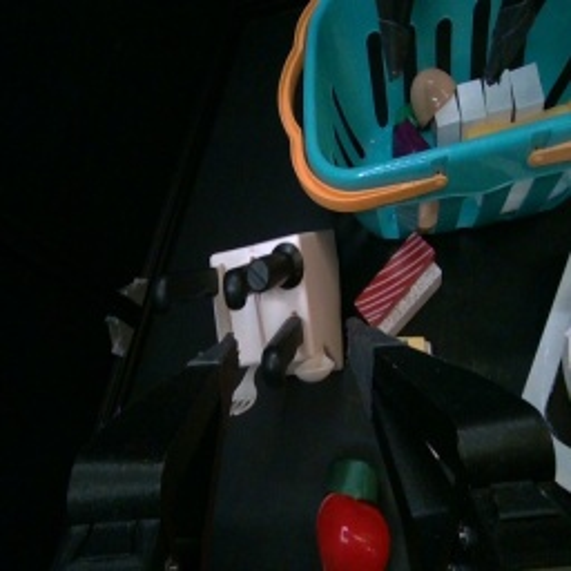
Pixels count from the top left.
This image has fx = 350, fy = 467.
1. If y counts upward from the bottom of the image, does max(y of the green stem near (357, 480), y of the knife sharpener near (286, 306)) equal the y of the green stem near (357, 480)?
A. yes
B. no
B.
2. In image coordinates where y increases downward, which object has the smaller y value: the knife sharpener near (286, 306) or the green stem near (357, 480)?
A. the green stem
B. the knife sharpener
B.
